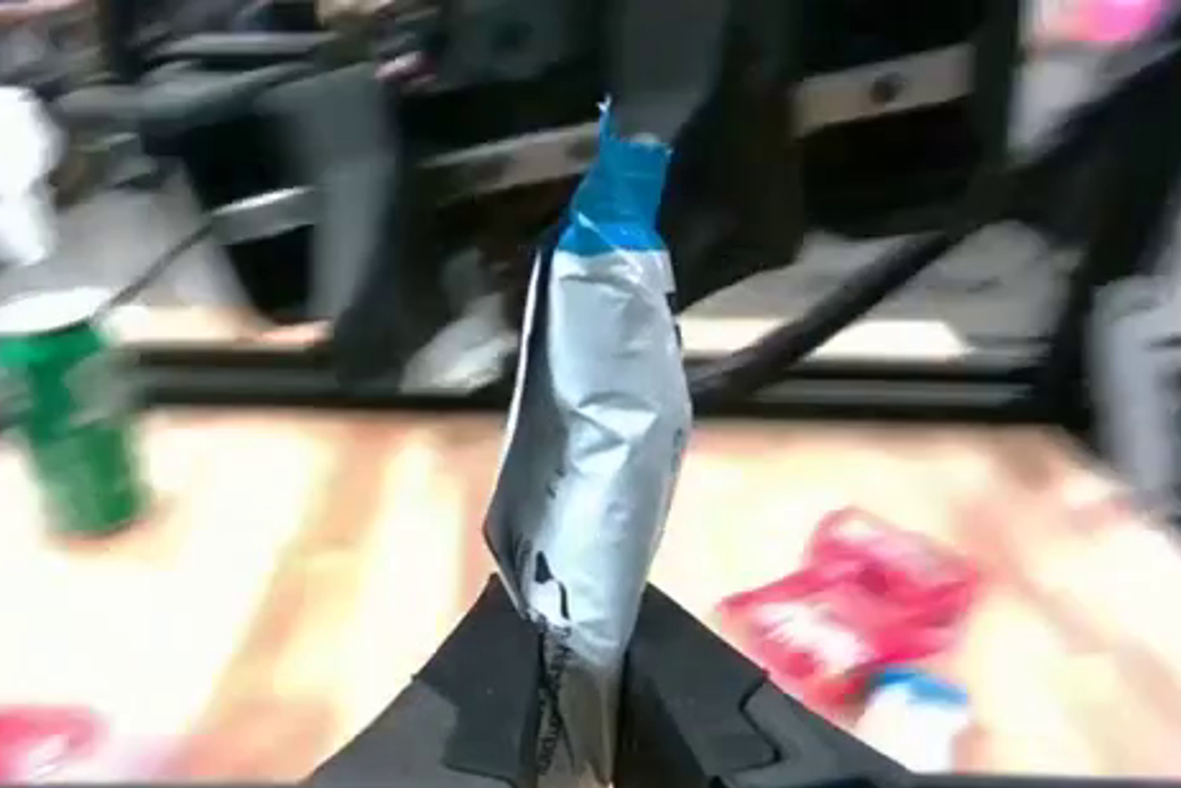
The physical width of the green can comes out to 2.2 inches.
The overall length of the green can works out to 5.0 inches.
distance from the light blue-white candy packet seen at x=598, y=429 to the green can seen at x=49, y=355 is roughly 15.2 inches
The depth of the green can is 15.6 inches.
